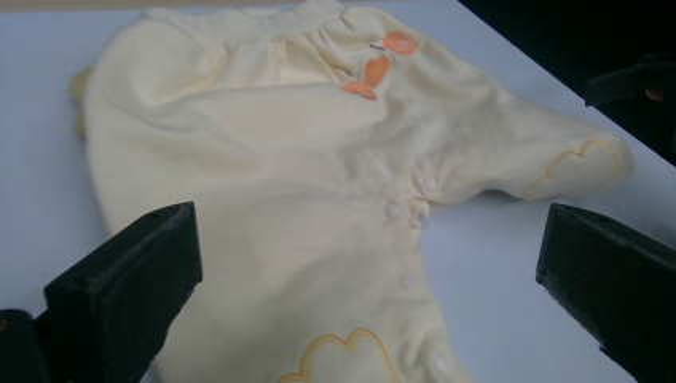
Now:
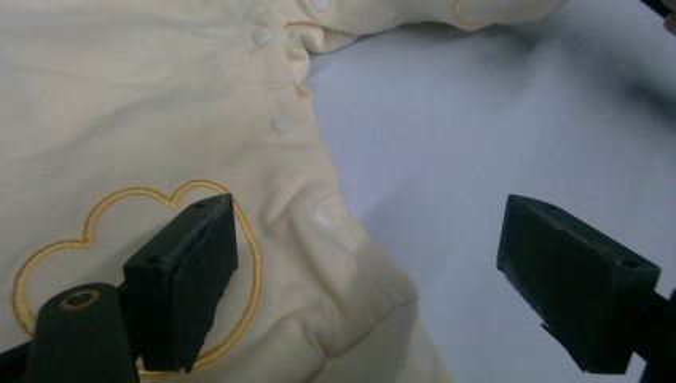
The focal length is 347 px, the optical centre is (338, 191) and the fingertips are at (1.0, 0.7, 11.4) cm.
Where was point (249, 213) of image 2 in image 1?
[392, 355]
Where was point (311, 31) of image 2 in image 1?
[422, 204]
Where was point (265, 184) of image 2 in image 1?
[400, 332]
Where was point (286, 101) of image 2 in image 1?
[409, 264]
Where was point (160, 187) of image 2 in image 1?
[338, 334]
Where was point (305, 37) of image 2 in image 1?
[420, 211]
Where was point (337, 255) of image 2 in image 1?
out of view
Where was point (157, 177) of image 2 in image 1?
[336, 326]
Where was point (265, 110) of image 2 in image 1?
[395, 270]
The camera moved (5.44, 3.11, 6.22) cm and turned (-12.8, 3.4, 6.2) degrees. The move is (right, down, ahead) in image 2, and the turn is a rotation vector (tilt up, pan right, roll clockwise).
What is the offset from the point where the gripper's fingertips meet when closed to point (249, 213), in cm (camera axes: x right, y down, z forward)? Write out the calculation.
Match in image 1: (392, 355)
Lens distortion: small
With the camera's turn undone = (392, 355) rotated by (12.8, -3.4, -6.2) degrees = (380, 262)
Parallax in x = 380 − 249 = 131 px
Pixels from centre = 380 − 338 = 42 px
Depth = (focal length × move right − pixels from centre × move ahead) / parallax = (347 × 5.44 − 42 × 6.22) / 131 = (1887.68 − 261.24) / 131 = 1626.44 / 131 = 12.4 cm
Right of the camera = (x − centre x) × depth / focal length = (249 − 338) × 12.4 / 347 = -3.2 cm
Down from the camera = (y − centre y) × depth / focal length = (213 − 191) × 12.4 / 347 = 0.8 cm
From the fingertips = (right, down, depth) − fingertips = (-3.2, 0.8, 12.4) − (1.0, 0.7, 11.4) = (-4.2, 0.1, 1.0) cm
Between the fingers? maybe
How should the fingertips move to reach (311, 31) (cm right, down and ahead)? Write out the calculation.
Match in image 1: (422, 204)
Lens distortion: small
With the camera's turn undone = (422, 204) rotated by (12.8, -3.4, -6.2) degrees = (399, 118)
Parallax in x = 399 − 311 = 88 px
Pixels from centre = 399 − 338 = 61 px
Depth = (focal length × move right − pixels from centre × move ahead) / parallax = (347 × 5.44 − 61 × 6.22) / 88 = (1887.68 − 379.42) / 88 = 1508.26 / 88 = 17.1 cm
Right of the camera = (x − centre x) × depth / focal length = (311 − 338) × 17.1 / 347 = -1.3 cm
Down from the camera = (y − centre y) × depth / focal length = (31 − 191) × 17.1 / 347 = -7.9 cm
From the fingertips = (right, down, depth) − fingertips = (-1.3, -7.9, 17.1) − (1.0, 0.7, 11.4) = (-2.3, -8.6, 5.7) cm
Between the fingers? no
